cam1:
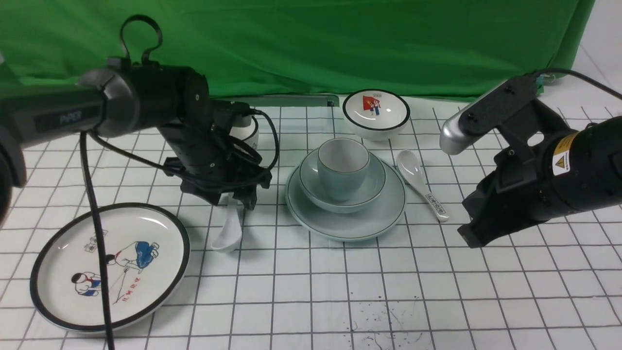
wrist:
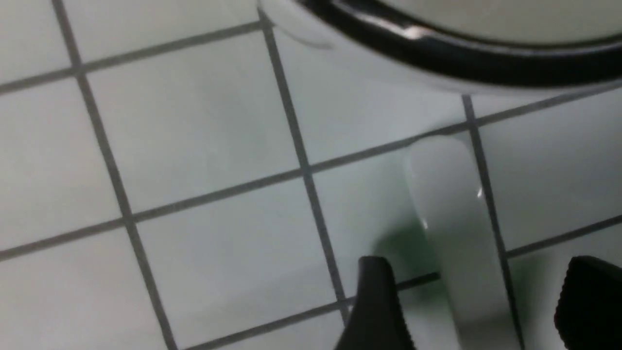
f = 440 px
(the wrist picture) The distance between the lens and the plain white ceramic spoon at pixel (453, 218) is 4.6 in.
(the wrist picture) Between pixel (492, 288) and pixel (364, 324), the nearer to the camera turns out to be pixel (364, 324).
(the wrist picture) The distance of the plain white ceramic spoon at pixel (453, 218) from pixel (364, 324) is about 1.8 in.
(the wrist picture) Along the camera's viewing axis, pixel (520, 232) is 4.8 in out.
